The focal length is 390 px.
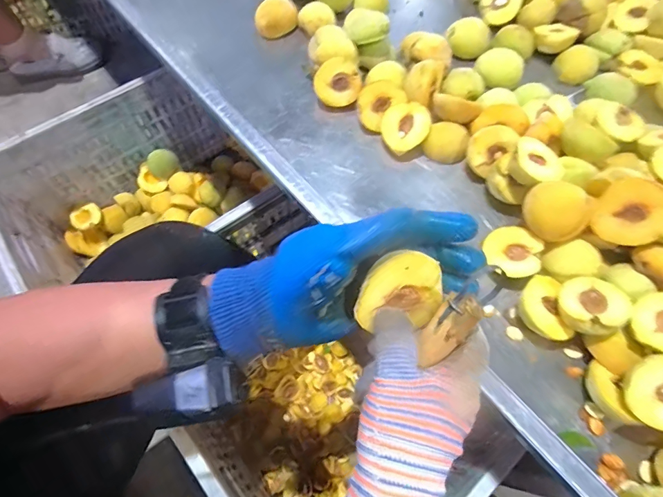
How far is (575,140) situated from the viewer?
0.456m

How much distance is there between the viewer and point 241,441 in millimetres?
661

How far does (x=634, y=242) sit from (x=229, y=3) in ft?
2.211

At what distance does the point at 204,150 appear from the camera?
917 mm

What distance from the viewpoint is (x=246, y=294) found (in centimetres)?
26.0

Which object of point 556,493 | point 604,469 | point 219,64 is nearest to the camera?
point 604,469

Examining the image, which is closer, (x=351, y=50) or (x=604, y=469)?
(x=604, y=469)

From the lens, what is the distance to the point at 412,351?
0.246m

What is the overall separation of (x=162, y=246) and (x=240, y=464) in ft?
1.275

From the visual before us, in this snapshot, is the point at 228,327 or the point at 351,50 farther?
the point at 351,50

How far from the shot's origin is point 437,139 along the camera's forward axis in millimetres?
477

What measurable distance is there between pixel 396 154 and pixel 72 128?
0.582 meters

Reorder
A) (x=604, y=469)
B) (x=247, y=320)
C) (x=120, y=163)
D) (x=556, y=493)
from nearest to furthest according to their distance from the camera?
(x=247, y=320), (x=604, y=469), (x=556, y=493), (x=120, y=163)

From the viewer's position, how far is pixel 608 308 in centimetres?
35.2

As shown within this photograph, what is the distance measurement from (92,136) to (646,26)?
90.8 centimetres

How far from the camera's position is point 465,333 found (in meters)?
0.244

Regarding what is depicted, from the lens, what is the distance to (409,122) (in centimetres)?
47.8

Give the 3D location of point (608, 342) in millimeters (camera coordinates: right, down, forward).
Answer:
(255, 86, 361)

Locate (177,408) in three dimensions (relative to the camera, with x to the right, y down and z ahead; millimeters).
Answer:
(-95, 98, 242)

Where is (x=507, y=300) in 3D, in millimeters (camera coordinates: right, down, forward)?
(184, 55, 410)

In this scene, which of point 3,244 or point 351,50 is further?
point 3,244

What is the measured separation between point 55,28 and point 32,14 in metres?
0.061

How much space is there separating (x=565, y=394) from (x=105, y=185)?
2.848 ft
